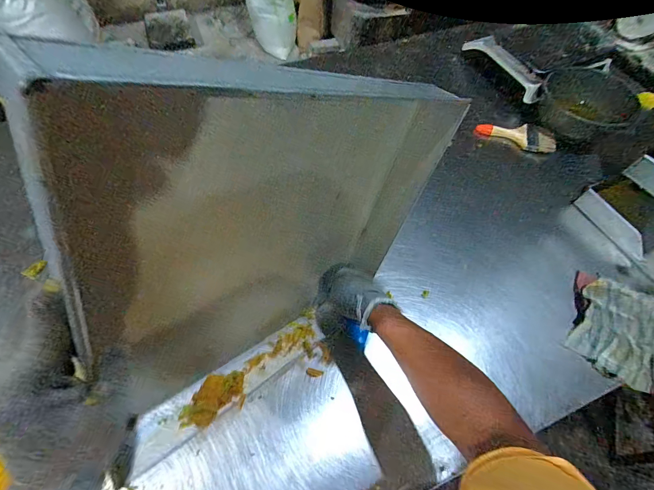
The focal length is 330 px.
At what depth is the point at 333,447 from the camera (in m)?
0.569

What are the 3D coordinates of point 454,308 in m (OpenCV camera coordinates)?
(0.273, 0.136, 0.703)

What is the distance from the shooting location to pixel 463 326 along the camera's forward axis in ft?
2.246

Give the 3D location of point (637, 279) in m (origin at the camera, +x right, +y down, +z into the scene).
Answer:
(0.689, 0.078, 0.728)

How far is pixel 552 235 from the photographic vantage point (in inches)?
32.29

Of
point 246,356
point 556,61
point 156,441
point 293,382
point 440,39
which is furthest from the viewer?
point 440,39

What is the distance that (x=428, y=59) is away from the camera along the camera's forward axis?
1.261m

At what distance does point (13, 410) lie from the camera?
20.1 centimetres

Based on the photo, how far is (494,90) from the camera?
3.690 ft

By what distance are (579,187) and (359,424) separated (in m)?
0.787

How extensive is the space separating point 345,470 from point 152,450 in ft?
1.016

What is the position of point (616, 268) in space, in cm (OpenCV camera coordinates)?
(67.5, 5.5, 76.5)

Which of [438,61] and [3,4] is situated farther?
[3,4]

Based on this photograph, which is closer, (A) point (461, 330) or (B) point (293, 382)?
(B) point (293, 382)

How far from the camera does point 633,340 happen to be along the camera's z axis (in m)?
0.658

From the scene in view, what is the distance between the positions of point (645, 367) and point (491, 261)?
0.332m

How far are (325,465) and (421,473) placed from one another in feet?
0.524

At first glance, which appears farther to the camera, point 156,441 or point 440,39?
point 440,39

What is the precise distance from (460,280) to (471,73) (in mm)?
851

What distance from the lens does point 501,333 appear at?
2.226 ft

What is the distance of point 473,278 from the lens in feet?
2.413

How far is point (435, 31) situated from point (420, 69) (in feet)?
0.418

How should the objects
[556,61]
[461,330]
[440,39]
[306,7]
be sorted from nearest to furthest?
1. [461,330]
2. [556,61]
3. [440,39]
4. [306,7]
